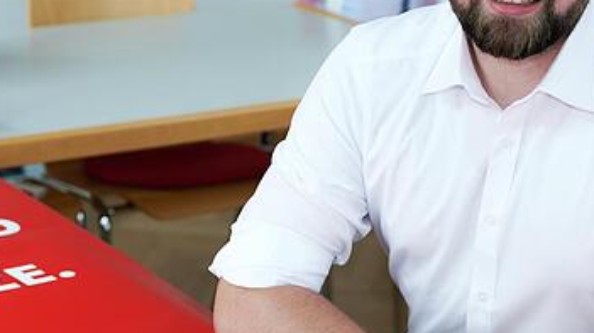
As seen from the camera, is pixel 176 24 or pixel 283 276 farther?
pixel 176 24

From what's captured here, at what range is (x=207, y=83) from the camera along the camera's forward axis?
9.23 ft

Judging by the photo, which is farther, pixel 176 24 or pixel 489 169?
pixel 176 24

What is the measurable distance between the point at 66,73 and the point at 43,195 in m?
0.29

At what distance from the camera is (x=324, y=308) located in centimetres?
172

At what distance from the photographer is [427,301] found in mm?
1898

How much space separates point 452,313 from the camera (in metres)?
1.87

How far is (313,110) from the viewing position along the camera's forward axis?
1.86 meters

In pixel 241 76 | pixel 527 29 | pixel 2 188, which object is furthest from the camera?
pixel 241 76

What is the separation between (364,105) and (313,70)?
1.12 m

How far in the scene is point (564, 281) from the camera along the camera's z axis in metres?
1.78

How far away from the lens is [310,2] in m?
3.45

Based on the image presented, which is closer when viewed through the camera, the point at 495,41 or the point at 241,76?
the point at 495,41

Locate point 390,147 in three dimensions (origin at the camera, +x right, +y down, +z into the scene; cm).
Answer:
(11, -2, 182)

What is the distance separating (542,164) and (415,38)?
0.71 ft

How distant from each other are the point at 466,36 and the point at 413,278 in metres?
0.31

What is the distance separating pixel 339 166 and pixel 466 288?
20cm

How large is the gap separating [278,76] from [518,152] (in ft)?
3.76

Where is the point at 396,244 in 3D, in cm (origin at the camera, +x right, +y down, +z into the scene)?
(12, 9, 188)

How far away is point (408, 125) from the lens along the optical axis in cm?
181

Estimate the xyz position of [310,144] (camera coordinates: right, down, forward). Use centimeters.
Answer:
(2, -3, 184)

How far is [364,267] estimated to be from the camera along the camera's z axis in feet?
13.2

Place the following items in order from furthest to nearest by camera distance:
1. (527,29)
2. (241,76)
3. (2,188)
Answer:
(241,76) → (2,188) → (527,29)
